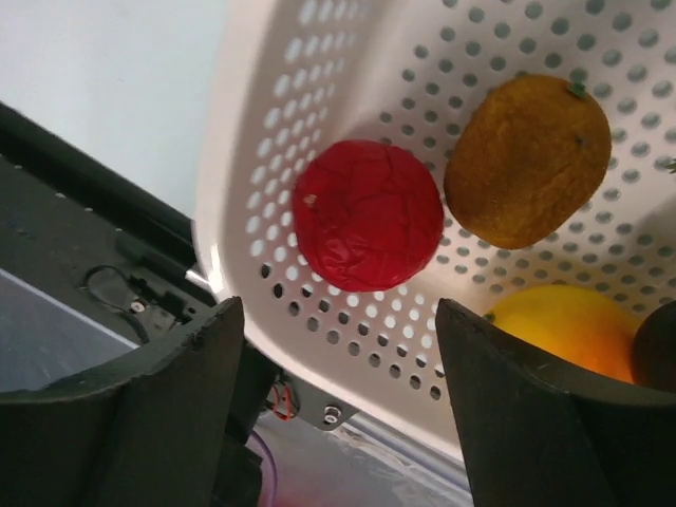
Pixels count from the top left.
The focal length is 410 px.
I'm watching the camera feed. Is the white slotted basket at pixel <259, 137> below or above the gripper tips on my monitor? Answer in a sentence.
The white slotted basket at pixel <259, 137> appears above the gripper tips in the picture.
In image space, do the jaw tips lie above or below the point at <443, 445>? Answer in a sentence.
In the picture, the jaw tips are above the point at <443, 445>.
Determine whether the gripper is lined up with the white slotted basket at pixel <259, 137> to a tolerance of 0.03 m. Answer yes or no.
No
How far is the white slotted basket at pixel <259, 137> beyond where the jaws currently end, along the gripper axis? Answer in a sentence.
Measured along the approach axis, the fingertips are short of the white slotted basket at pixel <259, 137> by 1.5 in.
